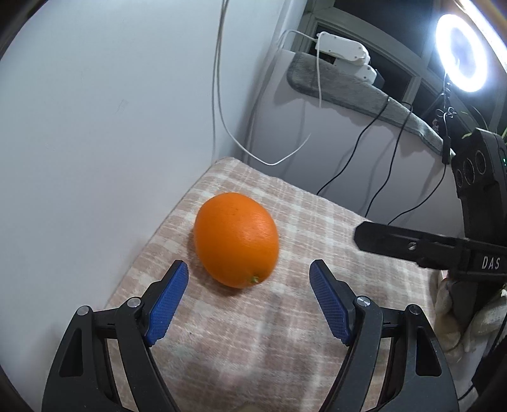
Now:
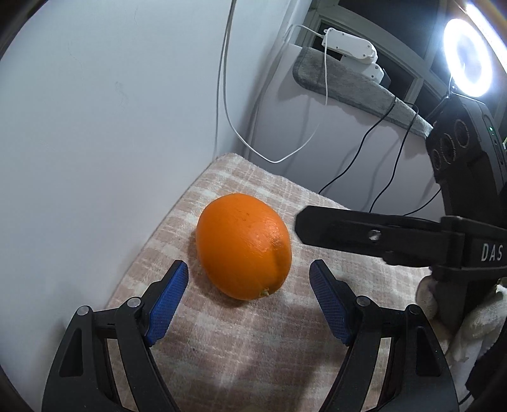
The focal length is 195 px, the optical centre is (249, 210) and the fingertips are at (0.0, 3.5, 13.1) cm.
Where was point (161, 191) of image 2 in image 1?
[163, 192]
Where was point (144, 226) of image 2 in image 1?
[145, 225]
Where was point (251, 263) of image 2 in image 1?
[242, 254]
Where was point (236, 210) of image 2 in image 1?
[228, 207]
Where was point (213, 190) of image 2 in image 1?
[211, 192]
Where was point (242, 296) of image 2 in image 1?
[234, 284]
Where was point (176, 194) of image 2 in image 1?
[177, 195]
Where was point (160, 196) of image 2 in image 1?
[162, 197]
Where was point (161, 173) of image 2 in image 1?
[163, 176]
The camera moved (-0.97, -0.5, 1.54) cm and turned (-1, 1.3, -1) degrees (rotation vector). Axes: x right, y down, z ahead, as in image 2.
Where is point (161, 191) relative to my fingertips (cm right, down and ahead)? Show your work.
In image 1: (163, 192)
Lens distortion: small
Corrected for the turn = (163, 192) rotated by (1, -1.3, 1) degrees = (158, 187)
Disparity in y = 187 − 191 = -4 px, too small to triangulate
Depth by eye ≈ 14.1 cm
Right of the camera ≈ -6.9 cm
Down from the camera ≈ -1.5 cm
From the fingertips = (right, down, depth) − fingertips = (-6.9, -1.5, 14.1) − (0.0, 3.5, 13.1) = (-6.9, -5.0, 1.0) cm
Between the fingers? no
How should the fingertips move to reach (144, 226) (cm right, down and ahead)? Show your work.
In image 1: (145, 225)
Lens distortion: too large to triangulate
Depth by eye ≈ 13.0 cm
Right of the camera ≈ -7.9 cm
Down from the camera ≈ 1.2 cm
From the fingertips = (right, down, depth) − fingertips = (-7.9, 1.2, 13.0) − (0.0, 3.5, 13.1) = (-7.9, -2.3, -0.1) cm
Between the fingers? no
